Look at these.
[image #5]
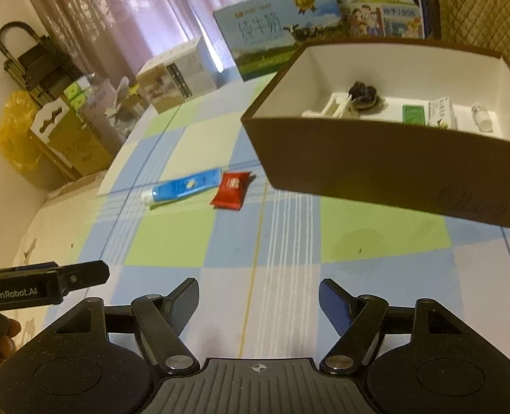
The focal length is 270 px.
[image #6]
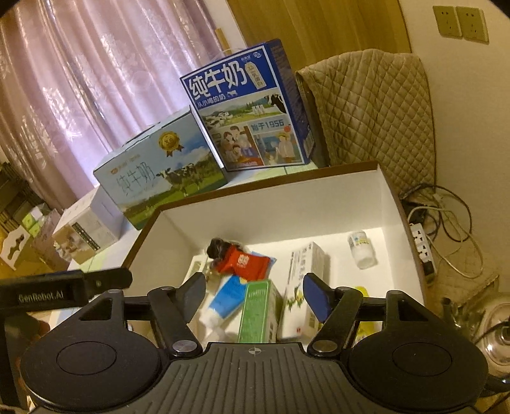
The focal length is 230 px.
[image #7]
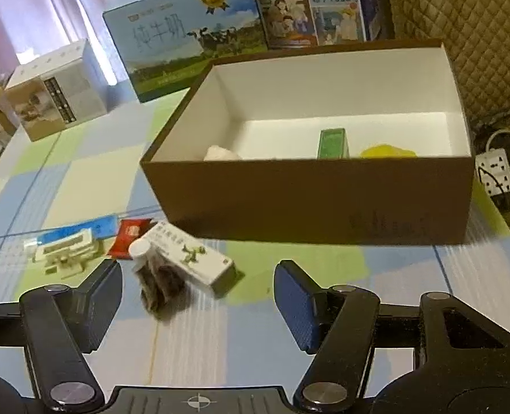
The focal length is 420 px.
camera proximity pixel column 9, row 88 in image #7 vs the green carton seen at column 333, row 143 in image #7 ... green carton seen at column 333, row 143 in image #7
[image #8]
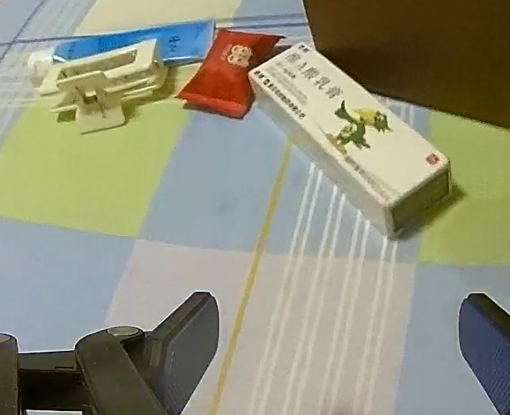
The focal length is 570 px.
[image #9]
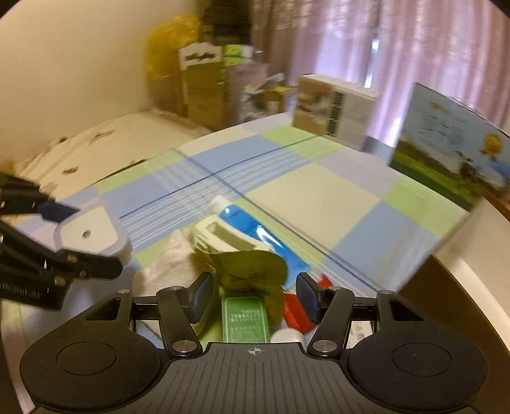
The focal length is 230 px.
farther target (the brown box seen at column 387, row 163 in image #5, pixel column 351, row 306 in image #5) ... brown box seen at column 387, row 163 in image #5
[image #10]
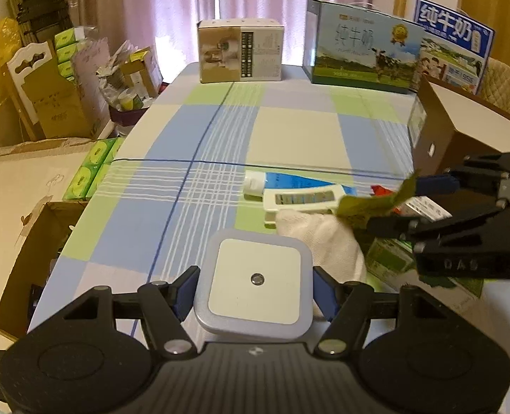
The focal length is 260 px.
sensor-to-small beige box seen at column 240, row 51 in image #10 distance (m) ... 0.490
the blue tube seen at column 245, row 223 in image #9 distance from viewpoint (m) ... 0.258
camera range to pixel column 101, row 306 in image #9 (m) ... 0.071
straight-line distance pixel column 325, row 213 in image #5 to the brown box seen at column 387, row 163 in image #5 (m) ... 0.102
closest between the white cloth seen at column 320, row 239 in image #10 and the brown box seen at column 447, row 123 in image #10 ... white cloth
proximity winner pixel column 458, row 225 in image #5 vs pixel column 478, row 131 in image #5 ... pixel column 458, row 225 in image #5
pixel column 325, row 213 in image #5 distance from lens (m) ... 0.319
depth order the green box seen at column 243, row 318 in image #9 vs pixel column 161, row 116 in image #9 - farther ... pixel column 161, row 116 in image #9
